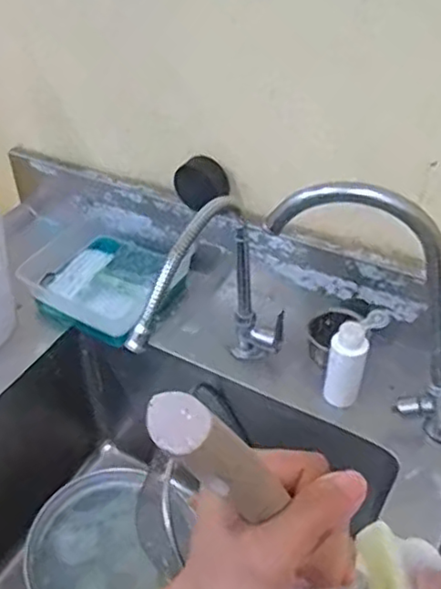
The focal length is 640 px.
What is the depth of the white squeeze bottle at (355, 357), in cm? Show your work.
Edges: (376, 309), (334, 407)
True size: about 12.1 cm
Size in the image = sqrt((376 - 334)^2 + (407 - 309)^2) = 107 px
Depth = focal length * true size / size in the image = 640 * 12.1 / 107 = 72.4 cm
